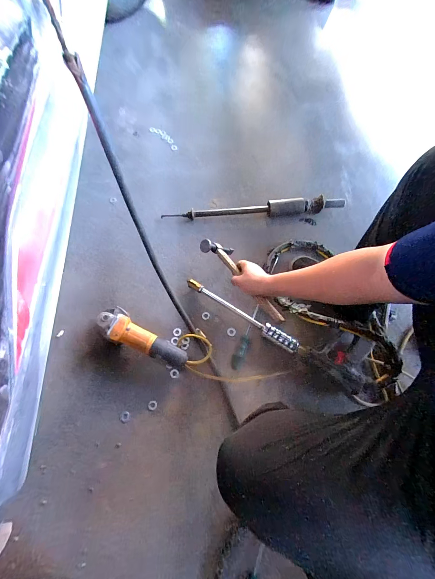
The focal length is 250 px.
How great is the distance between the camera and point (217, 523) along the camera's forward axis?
568 millimetres

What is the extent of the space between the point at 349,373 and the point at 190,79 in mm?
1450

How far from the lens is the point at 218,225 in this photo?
0.86 metres

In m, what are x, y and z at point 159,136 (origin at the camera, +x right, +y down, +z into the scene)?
(-0.238, -0.625, 1.008)

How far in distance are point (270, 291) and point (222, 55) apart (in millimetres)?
1271

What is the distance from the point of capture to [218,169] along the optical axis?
957mm

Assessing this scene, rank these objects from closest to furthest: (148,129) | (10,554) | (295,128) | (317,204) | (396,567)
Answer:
(396,567) < (10,554) < (317,204) < (148,129) < (295,128)

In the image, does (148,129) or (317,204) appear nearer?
(317,204)

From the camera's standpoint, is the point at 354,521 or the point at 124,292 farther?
the point at 124,292

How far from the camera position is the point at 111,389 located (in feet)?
2.19

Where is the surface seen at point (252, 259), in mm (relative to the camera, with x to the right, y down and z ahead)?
(122, -102, 853)

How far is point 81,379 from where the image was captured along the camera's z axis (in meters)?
0.67

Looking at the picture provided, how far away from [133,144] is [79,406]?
3.082ft

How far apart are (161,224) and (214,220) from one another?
18.3cm

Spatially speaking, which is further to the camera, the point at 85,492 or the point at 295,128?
the point at 295,128

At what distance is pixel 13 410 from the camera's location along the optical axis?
26.9 cm

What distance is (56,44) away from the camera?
1.120ft

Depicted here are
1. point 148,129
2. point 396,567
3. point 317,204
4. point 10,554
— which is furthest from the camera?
point 148,129

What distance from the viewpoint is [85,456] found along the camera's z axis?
59.7 centimetres

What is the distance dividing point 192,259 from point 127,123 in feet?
2.28

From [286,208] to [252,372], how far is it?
0.57 metres

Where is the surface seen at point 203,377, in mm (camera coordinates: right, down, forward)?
(-38, 238, 669)

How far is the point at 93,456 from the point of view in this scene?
598 millimetres
